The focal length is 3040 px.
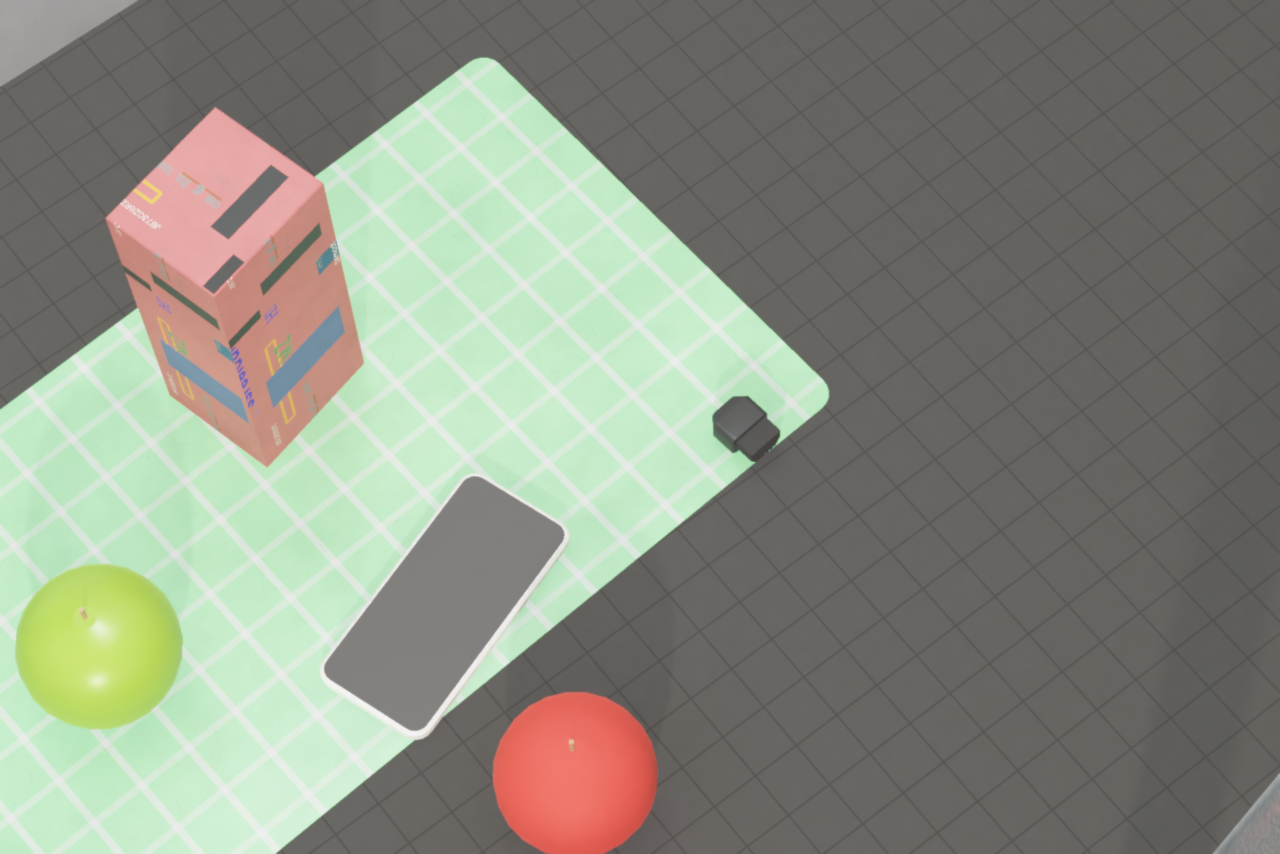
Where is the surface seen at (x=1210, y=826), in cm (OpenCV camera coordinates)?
(28.7, 20.1, 153.0)

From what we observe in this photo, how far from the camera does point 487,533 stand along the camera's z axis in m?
1.600

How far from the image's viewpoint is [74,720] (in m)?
1.525

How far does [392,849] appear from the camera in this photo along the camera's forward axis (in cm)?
153.4

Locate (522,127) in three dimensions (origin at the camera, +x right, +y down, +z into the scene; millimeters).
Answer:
(-66, -169, 1719)

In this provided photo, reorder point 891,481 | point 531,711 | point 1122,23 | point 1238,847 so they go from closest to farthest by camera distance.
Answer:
point 1238,847 → point 531,711 → point 891,481 → point 1122,23

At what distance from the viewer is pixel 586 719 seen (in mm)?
1485

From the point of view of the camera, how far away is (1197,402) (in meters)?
1.634

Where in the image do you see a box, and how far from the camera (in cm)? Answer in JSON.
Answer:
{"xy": [239, 285], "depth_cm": 147.0}

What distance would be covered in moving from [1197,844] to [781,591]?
9.78 inches

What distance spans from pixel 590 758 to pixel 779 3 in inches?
19.73

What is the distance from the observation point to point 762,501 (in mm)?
1614

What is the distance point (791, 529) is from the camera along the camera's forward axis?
5.271ft

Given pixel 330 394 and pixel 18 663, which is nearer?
pixel 18 663

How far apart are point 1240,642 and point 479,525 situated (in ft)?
1.314

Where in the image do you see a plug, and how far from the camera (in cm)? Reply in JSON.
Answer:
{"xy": [744, 428], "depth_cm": 161.5}

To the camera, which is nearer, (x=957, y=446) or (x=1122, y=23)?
(x=957, y=446)

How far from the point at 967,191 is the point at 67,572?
538mm

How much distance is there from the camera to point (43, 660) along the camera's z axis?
1.509m
